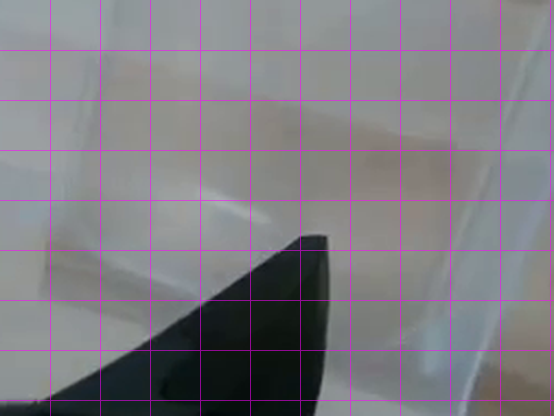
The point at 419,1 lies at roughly 0.189 metres from the camera.
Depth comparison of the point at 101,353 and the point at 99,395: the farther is the point at 101,353.
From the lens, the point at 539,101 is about 0.190 metres away.
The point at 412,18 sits 0.191 metres from the camera.
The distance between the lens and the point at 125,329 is 0.250 metres.
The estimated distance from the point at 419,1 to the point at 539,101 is 0.044 metres.
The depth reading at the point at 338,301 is 0.226 metres.
